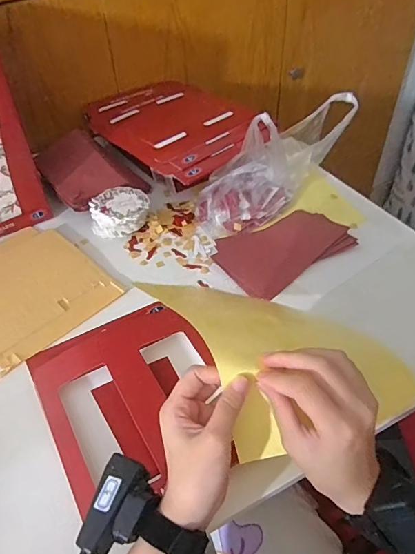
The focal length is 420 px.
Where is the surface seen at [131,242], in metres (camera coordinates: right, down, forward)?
(-0.113, -0.045, 0.626)

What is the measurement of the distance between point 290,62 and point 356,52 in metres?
0.265

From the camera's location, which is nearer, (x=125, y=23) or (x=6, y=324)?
(x=6, y=324)

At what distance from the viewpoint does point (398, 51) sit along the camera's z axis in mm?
1290

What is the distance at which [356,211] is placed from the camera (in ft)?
2.176

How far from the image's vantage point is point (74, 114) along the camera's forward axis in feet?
2.774

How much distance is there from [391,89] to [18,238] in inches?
46.13

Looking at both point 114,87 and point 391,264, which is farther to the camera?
point 114,87

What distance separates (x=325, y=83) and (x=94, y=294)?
95.6 cm

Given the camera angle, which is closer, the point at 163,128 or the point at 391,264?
the point at 391,264

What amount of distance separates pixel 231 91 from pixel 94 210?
1.850 ft

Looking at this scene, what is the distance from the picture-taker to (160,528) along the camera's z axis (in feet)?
0.882

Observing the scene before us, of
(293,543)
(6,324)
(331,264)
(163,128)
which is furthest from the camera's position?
(163,128)

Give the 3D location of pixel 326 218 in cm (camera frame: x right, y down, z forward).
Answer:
(17.6, -8.1, 65.5)

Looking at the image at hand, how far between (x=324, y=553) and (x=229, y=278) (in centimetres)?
34.3

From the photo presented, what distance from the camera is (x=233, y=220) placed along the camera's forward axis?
25.00 inches

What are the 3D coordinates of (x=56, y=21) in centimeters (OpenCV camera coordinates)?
(-25.1, -40.9, 75.7)

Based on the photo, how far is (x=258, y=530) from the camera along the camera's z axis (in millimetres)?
427

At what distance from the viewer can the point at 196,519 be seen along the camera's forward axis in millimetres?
272

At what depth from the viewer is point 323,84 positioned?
1205 mm

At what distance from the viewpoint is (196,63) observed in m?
0.940

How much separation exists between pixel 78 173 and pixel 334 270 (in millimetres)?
415

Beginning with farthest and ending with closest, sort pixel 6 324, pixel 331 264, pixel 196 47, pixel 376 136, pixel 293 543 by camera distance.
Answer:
pixel 376 136 > pixel 196 47 > pixel 331 264 > pixel 6 324 > pixel 293 543
